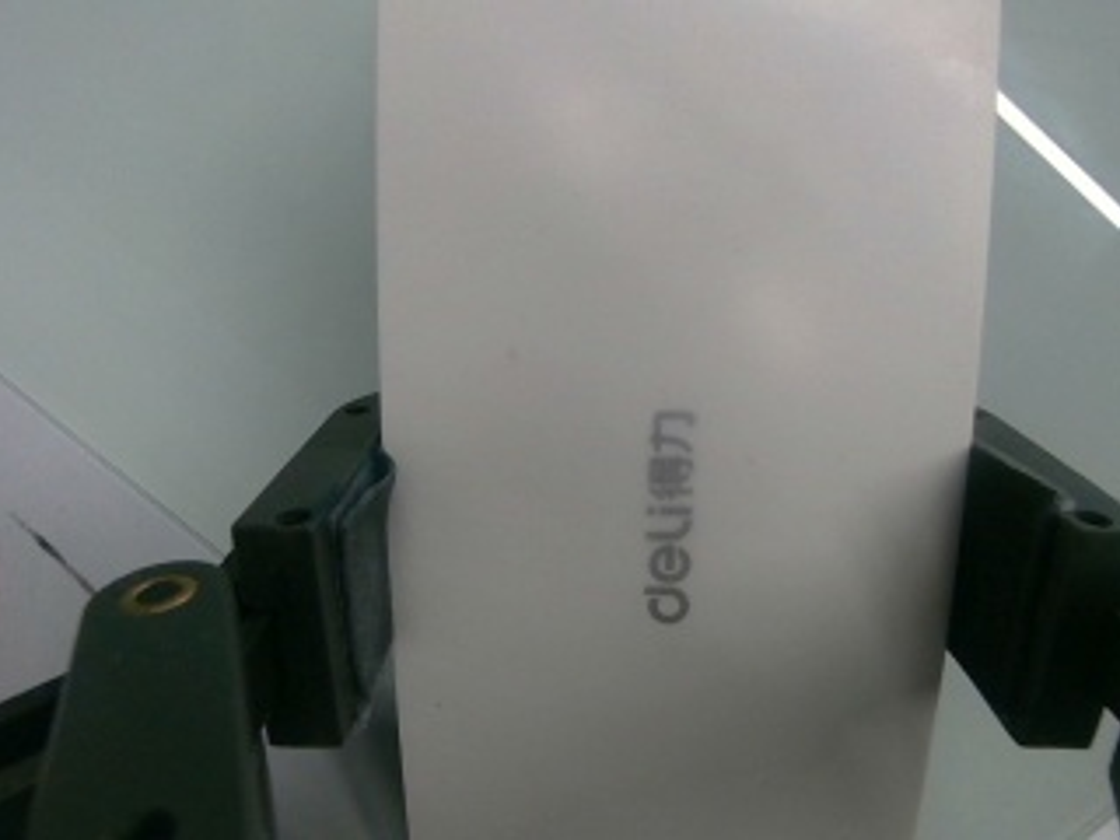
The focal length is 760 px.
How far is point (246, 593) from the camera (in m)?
0.07
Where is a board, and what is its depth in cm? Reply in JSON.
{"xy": [684, 176], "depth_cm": 7.9}
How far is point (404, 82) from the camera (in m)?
0.08
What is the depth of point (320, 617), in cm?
7.0
